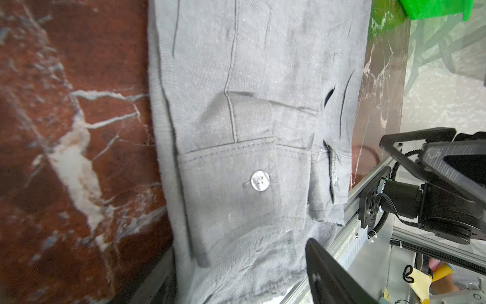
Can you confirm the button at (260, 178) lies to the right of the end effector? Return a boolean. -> true
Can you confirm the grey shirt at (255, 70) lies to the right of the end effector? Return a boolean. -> true
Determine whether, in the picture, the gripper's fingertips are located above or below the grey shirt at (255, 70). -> In the picture, the gripper's fingertips are below the grey shirt at (255, 70).
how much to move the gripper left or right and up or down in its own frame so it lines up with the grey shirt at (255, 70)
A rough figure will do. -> The gripper should go 1cm right and 8cm up.
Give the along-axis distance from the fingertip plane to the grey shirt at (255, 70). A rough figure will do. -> 6cm along the approach axis.
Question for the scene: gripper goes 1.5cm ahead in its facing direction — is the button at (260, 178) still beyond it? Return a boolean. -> true
